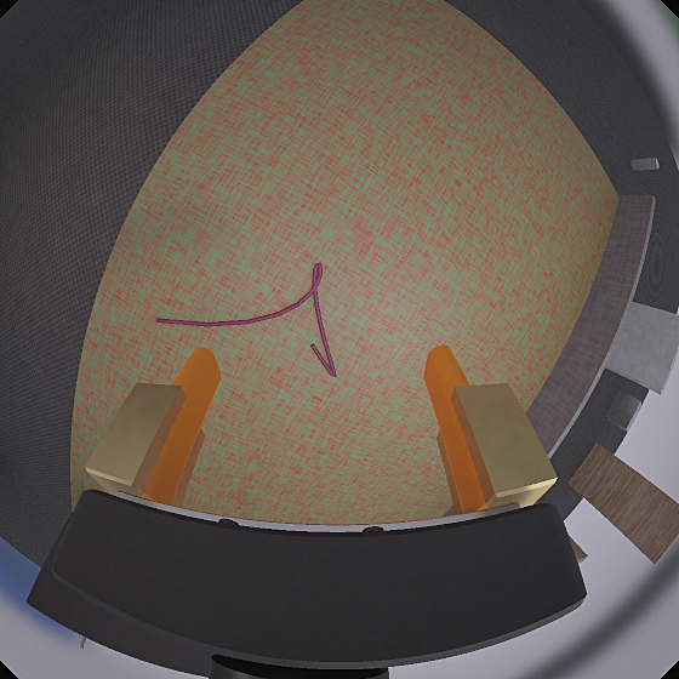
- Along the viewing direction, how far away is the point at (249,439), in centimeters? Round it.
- 41 cm.
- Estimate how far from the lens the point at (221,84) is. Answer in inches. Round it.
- 10 in.
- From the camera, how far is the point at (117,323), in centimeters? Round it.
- 33 cm.
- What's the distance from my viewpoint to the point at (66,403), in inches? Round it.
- 42 in.
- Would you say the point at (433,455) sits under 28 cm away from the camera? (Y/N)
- N.
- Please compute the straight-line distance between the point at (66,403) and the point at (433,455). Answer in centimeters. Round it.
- 178 cm.
